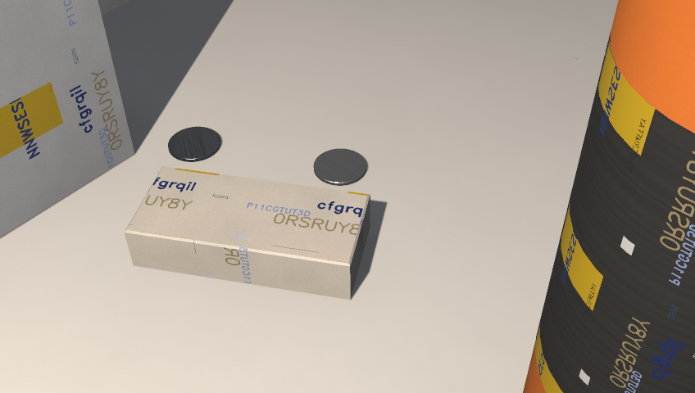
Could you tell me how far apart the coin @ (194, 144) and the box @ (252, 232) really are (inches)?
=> About 3.5 in
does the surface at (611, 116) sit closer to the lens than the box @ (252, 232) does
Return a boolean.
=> True
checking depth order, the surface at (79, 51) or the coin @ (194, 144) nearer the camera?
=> The surface at (79, 51)
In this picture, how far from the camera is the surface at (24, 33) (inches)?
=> About 12.3 in
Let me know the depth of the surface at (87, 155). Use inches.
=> About 14.3 in
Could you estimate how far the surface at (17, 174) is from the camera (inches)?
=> About 13.3 in
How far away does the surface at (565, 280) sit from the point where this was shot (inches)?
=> About 8.5 in
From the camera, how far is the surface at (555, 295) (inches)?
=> About 8.9 in
